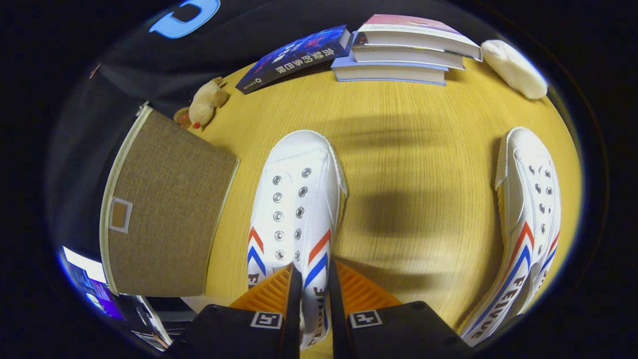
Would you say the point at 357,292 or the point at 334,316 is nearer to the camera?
the point at 334,316

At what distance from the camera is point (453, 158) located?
0.146 meters

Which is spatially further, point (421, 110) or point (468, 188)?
point (421, 110)

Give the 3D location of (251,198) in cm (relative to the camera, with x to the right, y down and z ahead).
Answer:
(-8.8, 2.8, 22.8)

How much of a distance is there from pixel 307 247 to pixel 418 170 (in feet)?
0.414

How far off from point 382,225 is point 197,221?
9.12 inches

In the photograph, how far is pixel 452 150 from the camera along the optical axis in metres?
0.149

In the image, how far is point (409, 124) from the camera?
182mm

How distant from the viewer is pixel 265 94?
0.340 metres

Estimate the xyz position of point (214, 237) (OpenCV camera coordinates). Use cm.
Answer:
(-15.7, 9.8, 23.3)

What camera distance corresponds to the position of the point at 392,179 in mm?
164

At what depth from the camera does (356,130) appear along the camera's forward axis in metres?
0.206

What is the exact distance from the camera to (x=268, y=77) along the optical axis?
311 millimetres

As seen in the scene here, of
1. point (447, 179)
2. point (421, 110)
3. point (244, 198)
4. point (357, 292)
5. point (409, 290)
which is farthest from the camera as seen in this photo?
point (244, 198)

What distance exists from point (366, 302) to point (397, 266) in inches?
2.68

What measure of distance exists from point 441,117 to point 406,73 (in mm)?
97

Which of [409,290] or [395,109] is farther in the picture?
[395,109]

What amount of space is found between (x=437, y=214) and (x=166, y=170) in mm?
288

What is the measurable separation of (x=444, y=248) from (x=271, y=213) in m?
0.151

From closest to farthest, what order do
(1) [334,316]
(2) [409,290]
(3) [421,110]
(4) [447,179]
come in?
1. (1) [334,316]
2. (2) [409,290]
3. (4) [447,179]
4. (3) [421,110]

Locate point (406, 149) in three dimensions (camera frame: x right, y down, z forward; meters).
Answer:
(0.089, -0.036, 0.171)

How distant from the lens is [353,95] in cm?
23.7

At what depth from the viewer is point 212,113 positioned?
1.316 feet
